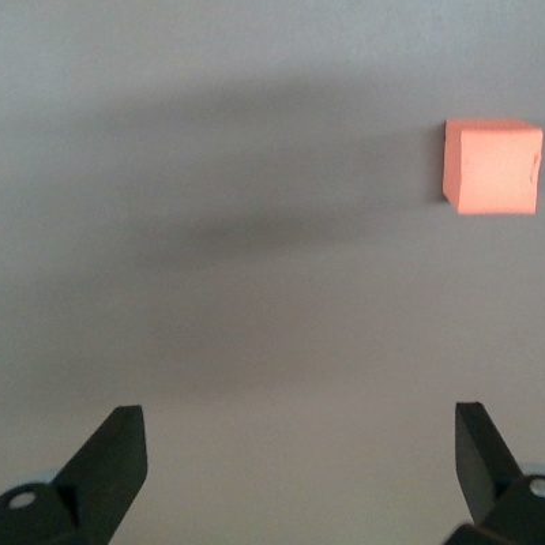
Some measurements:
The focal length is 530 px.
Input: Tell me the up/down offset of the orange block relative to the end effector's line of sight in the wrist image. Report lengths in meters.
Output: 0.082 m up
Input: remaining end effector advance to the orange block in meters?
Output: Approximately 0.239 m
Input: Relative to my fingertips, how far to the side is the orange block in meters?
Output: 0.129 m right
